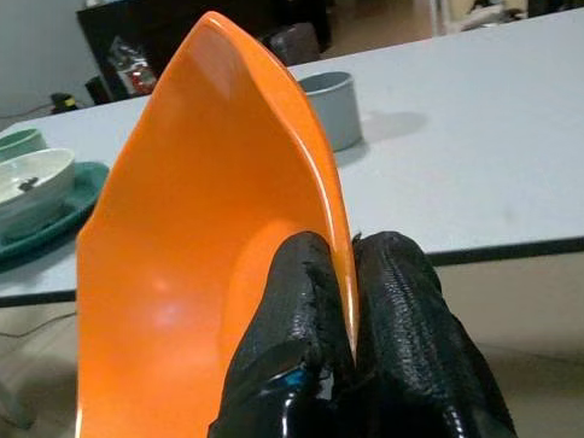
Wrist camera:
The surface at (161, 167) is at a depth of 185 mm.
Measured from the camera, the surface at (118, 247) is 207 mm away.
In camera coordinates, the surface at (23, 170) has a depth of 638 mm.
